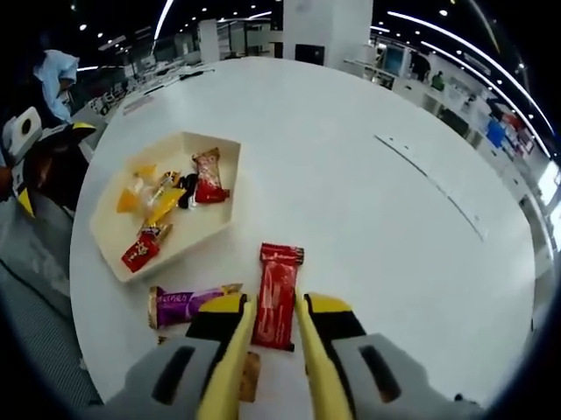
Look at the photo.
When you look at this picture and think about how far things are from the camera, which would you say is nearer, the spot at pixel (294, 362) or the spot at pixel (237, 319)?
spot at pixel (237, 319)
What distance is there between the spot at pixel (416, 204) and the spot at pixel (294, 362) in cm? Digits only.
23.5
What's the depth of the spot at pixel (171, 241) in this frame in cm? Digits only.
16.1
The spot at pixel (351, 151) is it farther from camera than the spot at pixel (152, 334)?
yes
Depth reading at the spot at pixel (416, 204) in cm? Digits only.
19.7
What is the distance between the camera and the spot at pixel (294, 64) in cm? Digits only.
80.8
